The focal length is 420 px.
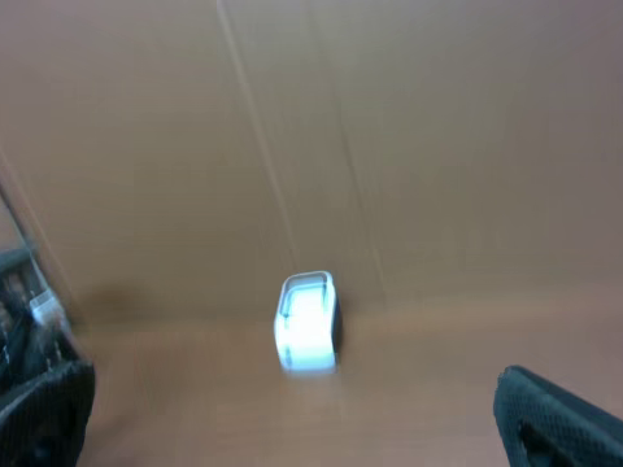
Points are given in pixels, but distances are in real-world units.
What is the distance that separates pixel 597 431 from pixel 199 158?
29.77 inches

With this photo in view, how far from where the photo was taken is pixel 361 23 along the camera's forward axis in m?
0.596

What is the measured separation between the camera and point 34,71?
799 millimetres

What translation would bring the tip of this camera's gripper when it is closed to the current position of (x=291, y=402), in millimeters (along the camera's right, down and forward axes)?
(-25, 199, 486)

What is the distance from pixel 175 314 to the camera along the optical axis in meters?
0.935

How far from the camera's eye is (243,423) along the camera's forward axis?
1.862 ft

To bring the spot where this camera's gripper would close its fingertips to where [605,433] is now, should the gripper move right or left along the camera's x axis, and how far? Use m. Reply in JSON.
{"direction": "right", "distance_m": 0.048}

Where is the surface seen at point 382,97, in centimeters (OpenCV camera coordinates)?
(10.4, -20.1, 62.5)

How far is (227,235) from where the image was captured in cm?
80.7

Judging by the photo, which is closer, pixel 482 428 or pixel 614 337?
pixel 482 428

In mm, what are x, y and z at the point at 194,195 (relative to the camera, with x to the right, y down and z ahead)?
(-224, -73, 794)

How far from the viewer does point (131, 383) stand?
0.738 metres

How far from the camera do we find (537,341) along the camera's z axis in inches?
21.97

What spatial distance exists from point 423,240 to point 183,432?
46.2 cm

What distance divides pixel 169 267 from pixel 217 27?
0.487 metres

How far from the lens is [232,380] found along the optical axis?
663mm

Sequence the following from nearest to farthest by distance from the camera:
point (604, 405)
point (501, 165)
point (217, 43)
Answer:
point (604, 405), point (501, 165), point (217, 43)

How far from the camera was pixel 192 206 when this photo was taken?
80.6 centimetres

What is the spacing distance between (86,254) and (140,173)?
28.8 cm

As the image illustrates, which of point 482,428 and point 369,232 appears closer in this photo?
point 482,428

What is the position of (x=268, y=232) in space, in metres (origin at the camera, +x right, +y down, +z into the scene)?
(-0.081, -0.001, 0.776)

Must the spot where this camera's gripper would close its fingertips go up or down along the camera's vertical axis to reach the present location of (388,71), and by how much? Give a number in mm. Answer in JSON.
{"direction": "up", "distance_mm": 268}

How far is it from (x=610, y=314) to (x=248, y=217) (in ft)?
1.871

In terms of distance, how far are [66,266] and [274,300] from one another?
547 mm

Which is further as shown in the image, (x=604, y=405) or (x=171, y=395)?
(x=171, y=395)

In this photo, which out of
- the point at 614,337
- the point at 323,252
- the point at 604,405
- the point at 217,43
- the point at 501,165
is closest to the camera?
the point at 604,405

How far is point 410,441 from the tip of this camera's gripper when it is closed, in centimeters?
43.5
